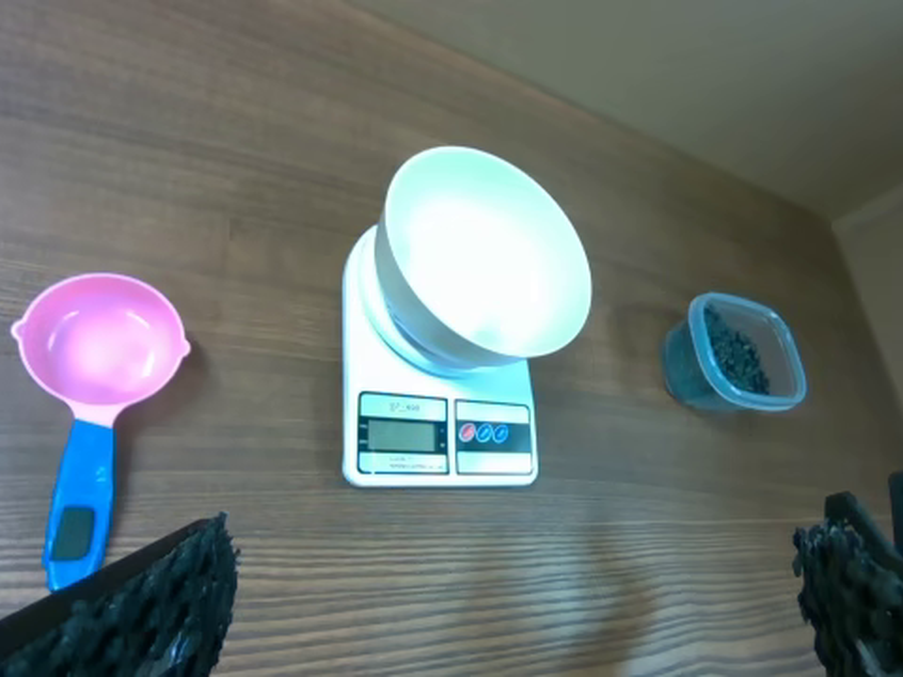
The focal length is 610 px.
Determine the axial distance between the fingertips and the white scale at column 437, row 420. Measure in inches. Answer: About 11.7 in
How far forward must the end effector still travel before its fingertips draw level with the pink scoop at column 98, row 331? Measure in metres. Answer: About 0.243 m
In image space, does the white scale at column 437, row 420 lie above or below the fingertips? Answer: Above
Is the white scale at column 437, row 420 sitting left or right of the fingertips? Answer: Left
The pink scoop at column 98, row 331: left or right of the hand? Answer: Left
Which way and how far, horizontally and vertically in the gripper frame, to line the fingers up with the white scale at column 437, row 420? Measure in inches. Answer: 2.7 in left; 6.8 in down
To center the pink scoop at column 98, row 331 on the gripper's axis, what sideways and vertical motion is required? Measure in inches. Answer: 9.8 in left; 3.0 in down
